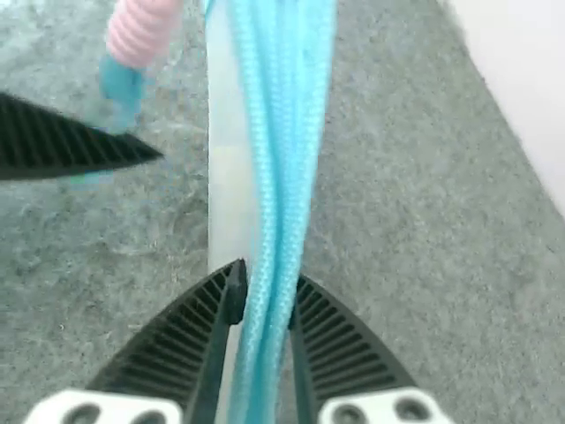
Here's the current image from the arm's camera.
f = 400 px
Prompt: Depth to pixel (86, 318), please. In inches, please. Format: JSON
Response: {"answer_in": 10}

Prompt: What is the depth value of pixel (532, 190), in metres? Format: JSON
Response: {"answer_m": 0.43}

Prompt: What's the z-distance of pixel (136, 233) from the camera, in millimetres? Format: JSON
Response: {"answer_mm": 270}

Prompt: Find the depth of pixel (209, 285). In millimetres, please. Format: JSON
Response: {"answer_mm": 123}

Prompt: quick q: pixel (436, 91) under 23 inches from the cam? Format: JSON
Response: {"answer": true}

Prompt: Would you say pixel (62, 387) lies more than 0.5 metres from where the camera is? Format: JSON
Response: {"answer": false}

